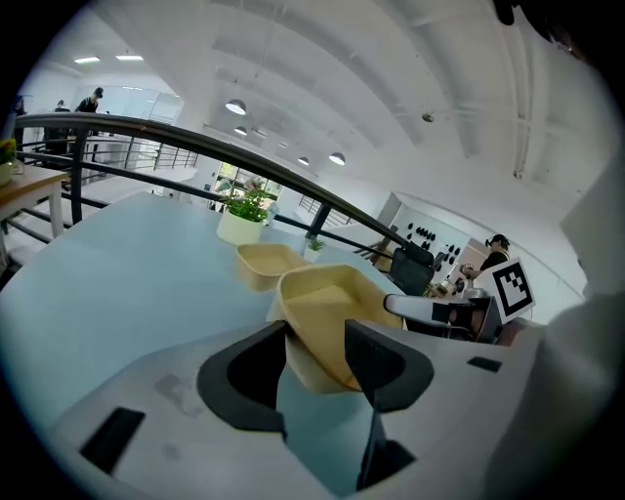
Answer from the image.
viewer distance to the surface at 398,308: 16.0 centimeters
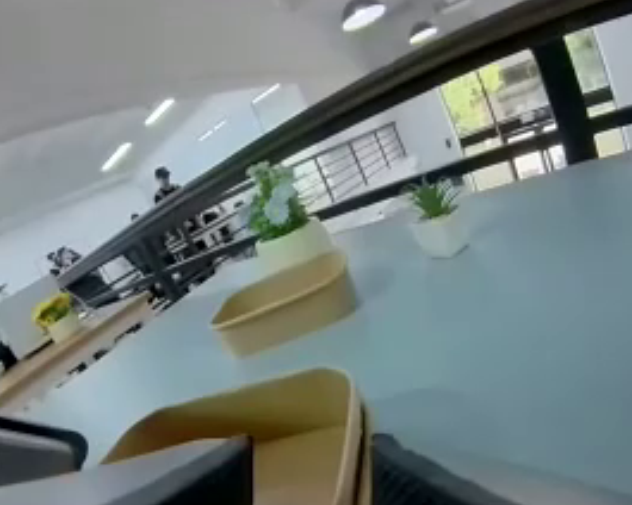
viewer distance to the surface at 459,15: 512.3 centimeters
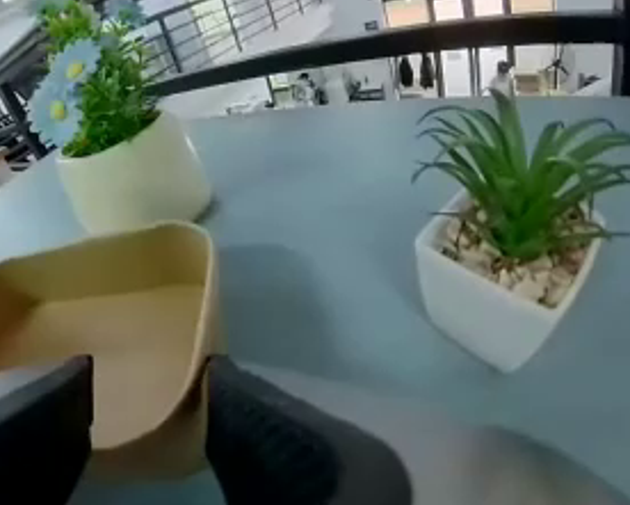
viewer distance to the surface at 133,106: 17.9 centimeters
